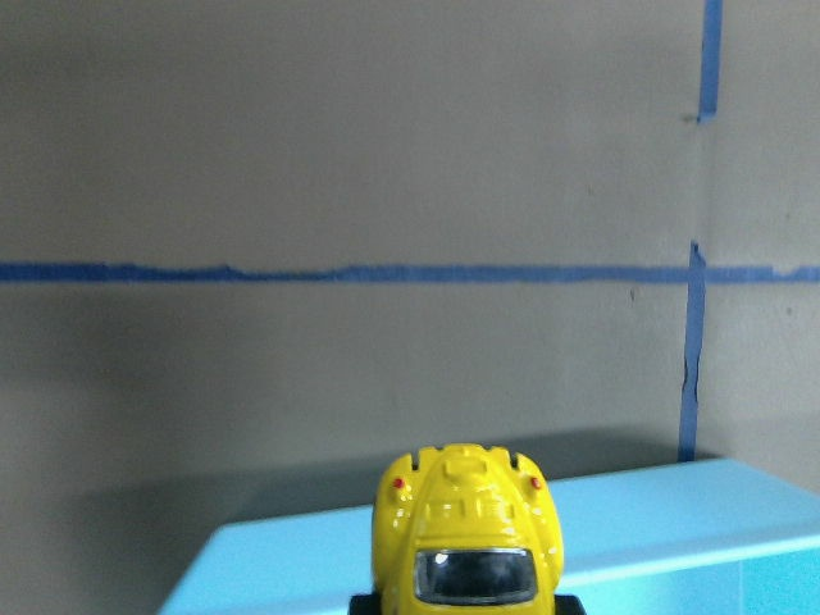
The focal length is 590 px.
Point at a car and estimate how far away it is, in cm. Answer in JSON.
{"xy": [465, 518], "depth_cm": 12.7}
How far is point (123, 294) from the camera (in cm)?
29.9
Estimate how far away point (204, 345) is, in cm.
30.6
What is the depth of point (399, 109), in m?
0.301
